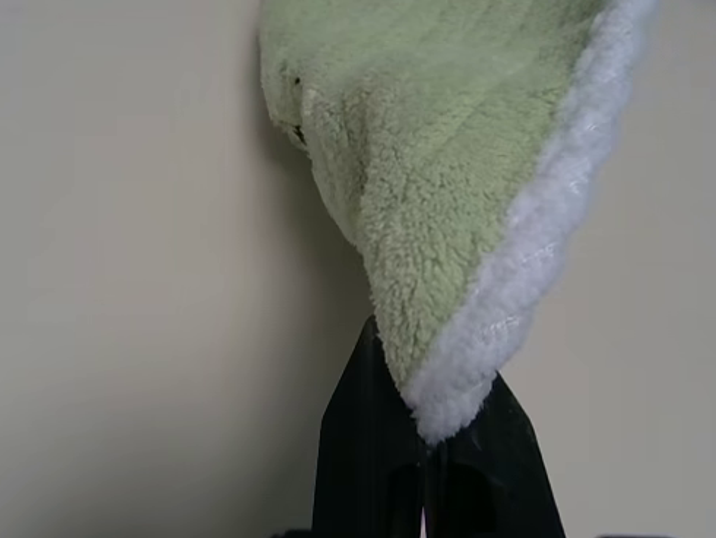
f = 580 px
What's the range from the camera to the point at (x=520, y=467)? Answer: Maybe 0.074 meters.
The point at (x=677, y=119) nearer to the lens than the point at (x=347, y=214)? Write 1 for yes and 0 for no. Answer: 0
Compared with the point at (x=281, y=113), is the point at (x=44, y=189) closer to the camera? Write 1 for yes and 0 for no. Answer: 0
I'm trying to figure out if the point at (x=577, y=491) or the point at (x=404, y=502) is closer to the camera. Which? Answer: The point at (x=404, y=502) is in front.
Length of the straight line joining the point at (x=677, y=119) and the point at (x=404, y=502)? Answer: I get 0.240 meters.
